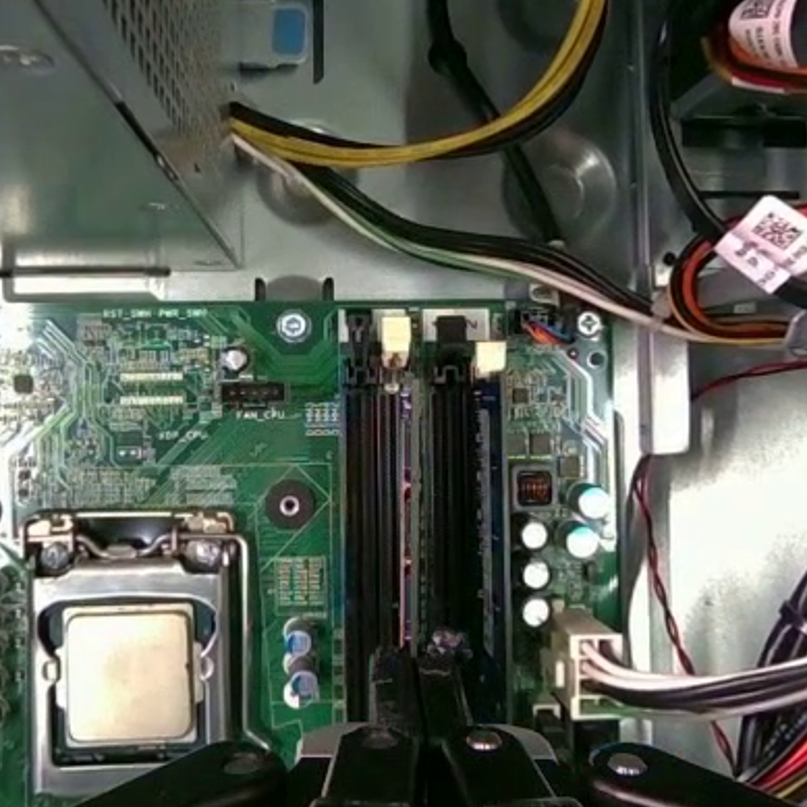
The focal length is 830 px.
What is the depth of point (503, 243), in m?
0.200
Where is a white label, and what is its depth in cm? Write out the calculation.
Location: (774, 245)
Edge pixels: (748, 215), (804, 270)
Span in pixels = √((804 − 748)² + (270 − 215)²) = 78 px
Real span ≈ 1.3 cm
Distance from the camera = focal length × real span ÷ span in pixels = 830 × 1.3 ÷ 78 = 13.8 cm
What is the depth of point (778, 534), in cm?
22.2
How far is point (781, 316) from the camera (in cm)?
18.8
